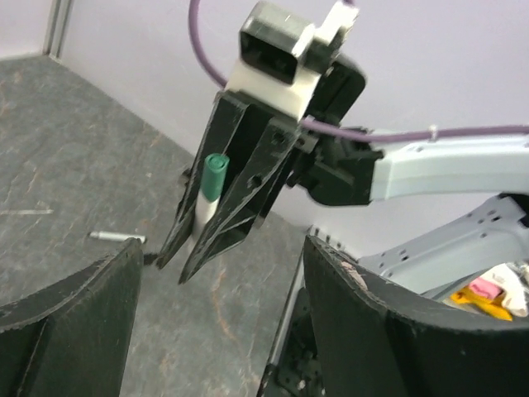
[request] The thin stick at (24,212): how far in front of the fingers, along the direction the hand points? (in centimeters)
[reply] 21.3 cm
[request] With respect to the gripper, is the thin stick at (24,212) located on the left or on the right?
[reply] left
